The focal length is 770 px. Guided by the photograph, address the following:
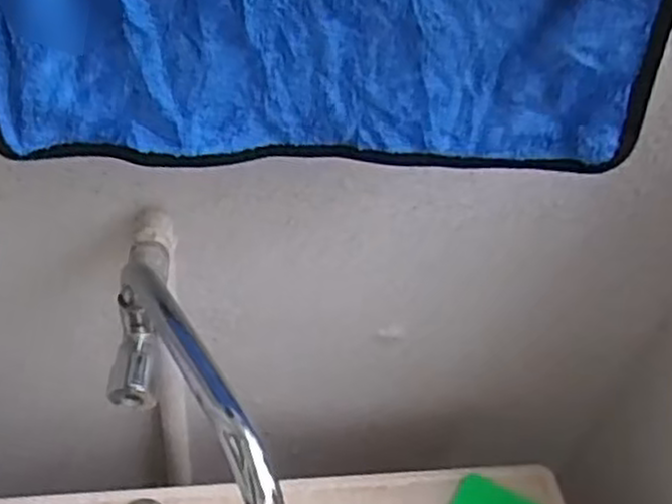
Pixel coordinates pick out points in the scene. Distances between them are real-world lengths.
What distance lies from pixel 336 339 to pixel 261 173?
244 millimetres

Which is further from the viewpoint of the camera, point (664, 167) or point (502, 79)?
point (664, 167)

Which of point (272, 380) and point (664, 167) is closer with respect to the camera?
point (664, 167)

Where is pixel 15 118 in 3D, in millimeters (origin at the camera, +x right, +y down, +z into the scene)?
(-174, -72, 406)

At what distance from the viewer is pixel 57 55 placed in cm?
39.0

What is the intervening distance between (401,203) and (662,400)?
347 millimetres

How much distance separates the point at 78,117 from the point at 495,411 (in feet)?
2.058

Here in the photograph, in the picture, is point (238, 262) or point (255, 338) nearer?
point (238, 262)

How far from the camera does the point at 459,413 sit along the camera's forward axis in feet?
2.948

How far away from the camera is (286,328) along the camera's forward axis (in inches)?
29.73

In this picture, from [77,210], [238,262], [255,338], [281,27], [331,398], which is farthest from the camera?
[331,398]

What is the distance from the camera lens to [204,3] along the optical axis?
0.387 metres

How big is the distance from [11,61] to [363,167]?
0.285 metres

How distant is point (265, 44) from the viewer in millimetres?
406

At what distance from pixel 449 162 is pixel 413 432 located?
1.705 ft

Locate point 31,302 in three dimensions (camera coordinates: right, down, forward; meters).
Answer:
(-0.279, 0.046, 0.680)

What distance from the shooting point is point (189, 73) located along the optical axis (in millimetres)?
411

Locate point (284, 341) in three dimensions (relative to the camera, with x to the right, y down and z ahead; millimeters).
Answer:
(-52, 91, 773)

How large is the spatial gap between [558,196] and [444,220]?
3.62 inches

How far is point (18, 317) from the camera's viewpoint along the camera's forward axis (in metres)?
0.696

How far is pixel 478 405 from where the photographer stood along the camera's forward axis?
887 mm

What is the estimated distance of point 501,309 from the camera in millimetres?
770

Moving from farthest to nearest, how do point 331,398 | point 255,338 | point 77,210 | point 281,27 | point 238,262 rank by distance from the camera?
point 331,398
point 255,338
point 238,262
point 77,210
point 281,27
